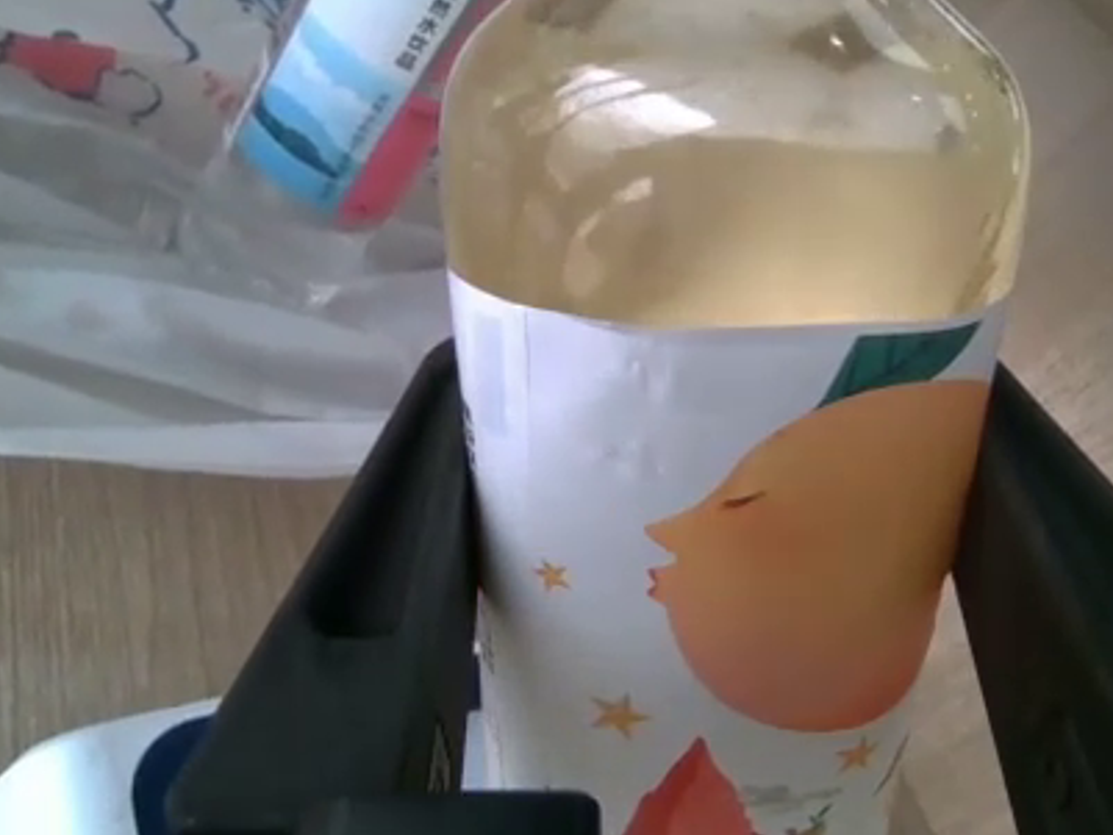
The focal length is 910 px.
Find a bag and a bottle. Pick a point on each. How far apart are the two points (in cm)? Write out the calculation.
Bag: at (1, 56), depth ~ 28.2 cm
Bottle: at (736, 126), depth ~ 7.8 cm
Offset across the image ~ 22.2 cm
Depth offset = 28.2 - 7.8 = 20.4 cm
Total distance = sqrt(offset across the image**2 + depth offset**2) = sqrt(22.2**2 + 20.4**2) = 30.1 cm
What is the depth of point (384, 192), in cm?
29.0
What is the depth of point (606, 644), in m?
0.097
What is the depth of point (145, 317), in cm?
25.7
